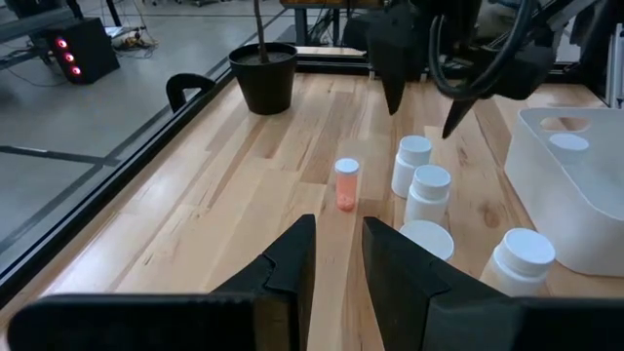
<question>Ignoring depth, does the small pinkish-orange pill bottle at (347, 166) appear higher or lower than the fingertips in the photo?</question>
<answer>Higher.</answer>
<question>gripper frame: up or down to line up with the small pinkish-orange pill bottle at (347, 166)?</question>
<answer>Down.</answer>
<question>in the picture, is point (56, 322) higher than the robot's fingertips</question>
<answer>Nope.</answer>
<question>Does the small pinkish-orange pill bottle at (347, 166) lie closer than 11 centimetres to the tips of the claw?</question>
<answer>Nope.</answer>
